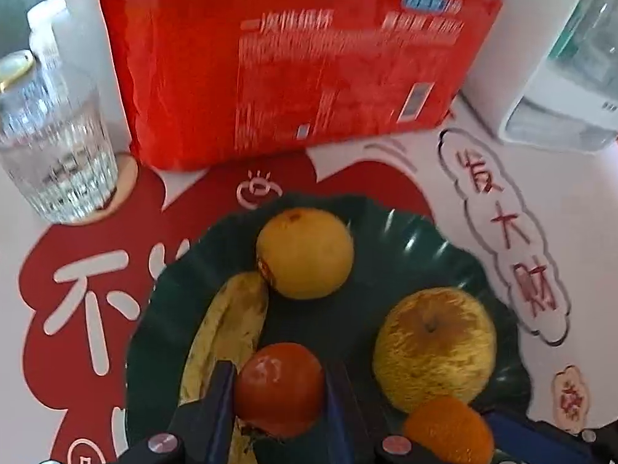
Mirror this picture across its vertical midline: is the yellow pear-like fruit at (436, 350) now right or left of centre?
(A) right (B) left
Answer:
(B) left
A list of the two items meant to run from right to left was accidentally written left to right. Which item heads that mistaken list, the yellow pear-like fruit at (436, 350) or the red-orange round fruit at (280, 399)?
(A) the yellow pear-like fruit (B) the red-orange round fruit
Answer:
(B) the red-orange round fruit
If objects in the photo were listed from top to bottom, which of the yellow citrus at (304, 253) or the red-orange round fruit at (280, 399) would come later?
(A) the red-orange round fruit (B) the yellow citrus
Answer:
(A) the red-orange round fruit
